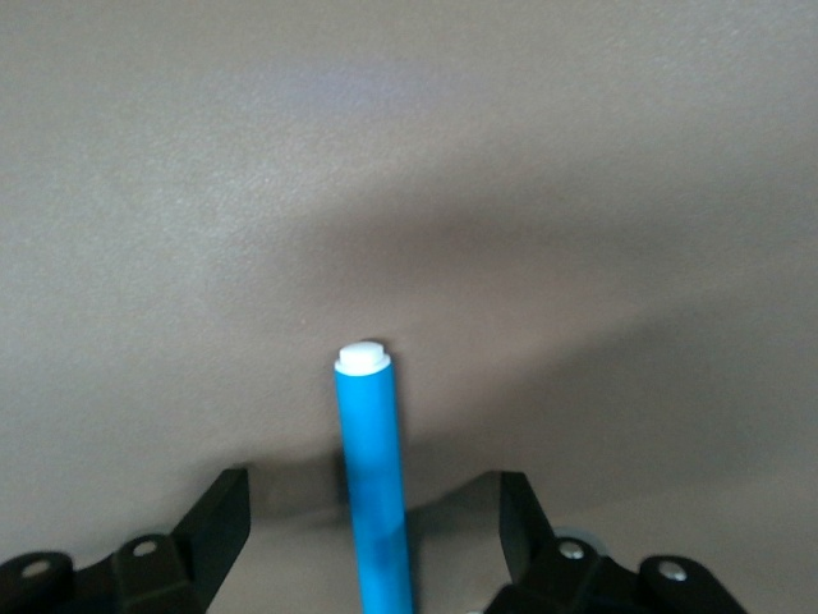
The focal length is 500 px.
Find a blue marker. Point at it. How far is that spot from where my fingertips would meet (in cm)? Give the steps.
Where the fingertips would meet: at (379, 489), depth ≈ 16.4 cm
Blue marker: at (376, 479), depth ≈ 14.1 cm
Forward = object depth - fingertip depth = 14.1 - 16.4 = -2.3 cm
Right of the fingertips ≈ 0.1 cm
Down from the fingertips ≈ -1.1 cm
Straight-line distance = sqrt(forward^2 + right^2 + down^2) = sqrt((-2.3)^2 + 0.1^2 + (-1.1)^2) = 2.6 cm
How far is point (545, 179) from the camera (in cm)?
13.5
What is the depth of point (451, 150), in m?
0.134
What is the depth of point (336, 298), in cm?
14.2
